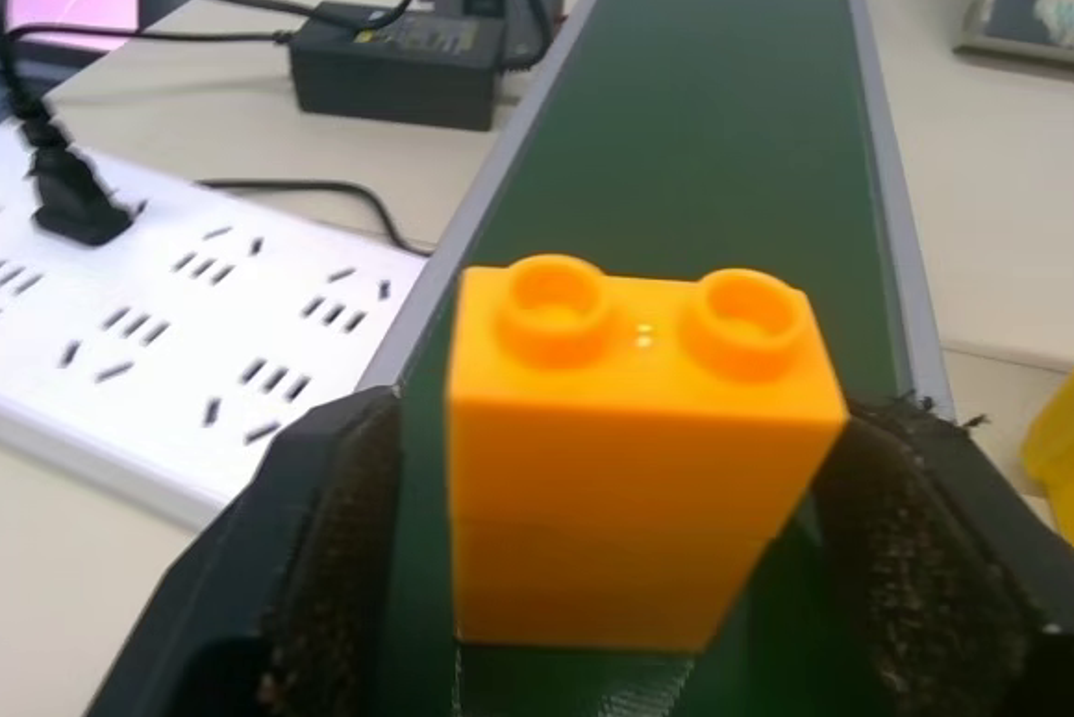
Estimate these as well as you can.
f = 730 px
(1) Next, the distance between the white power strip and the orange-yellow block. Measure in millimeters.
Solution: about 142 mm
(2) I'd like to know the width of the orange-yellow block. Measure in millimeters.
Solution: about 36 mm
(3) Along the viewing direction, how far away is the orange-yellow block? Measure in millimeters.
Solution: about 70 mm
